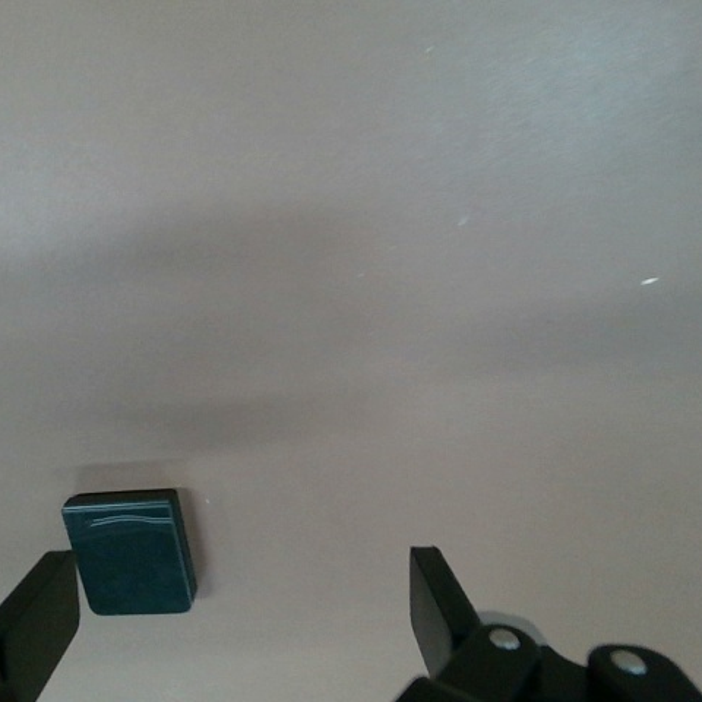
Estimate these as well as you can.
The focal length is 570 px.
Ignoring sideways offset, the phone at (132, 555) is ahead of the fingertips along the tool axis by 7 in.
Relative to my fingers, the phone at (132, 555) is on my left.
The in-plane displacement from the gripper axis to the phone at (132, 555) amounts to 3 in left and 3 in down.
